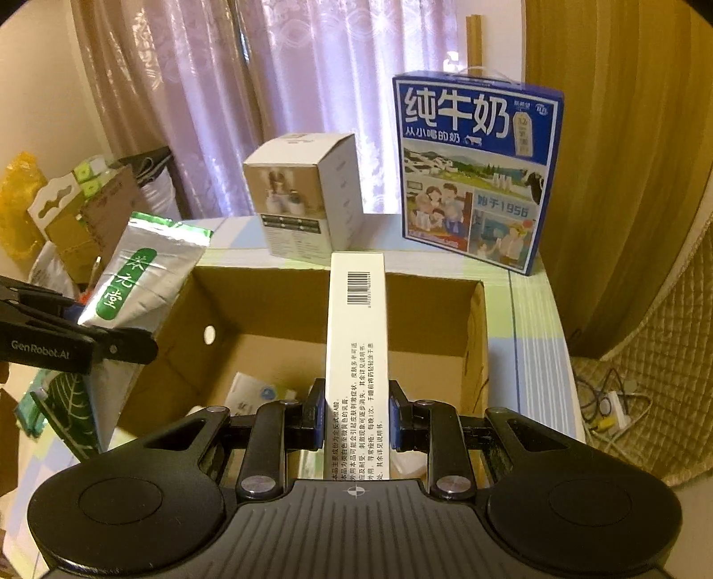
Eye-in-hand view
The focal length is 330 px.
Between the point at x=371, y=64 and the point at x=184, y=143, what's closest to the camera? point at x=371, y=64
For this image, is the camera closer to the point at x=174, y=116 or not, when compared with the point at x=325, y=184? No.
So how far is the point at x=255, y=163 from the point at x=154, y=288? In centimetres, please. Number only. 32.0
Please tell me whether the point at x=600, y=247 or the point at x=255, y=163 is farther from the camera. point at x=600, y=247
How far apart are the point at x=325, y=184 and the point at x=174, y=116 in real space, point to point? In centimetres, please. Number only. 137.6
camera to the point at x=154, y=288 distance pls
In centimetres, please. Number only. 19.1
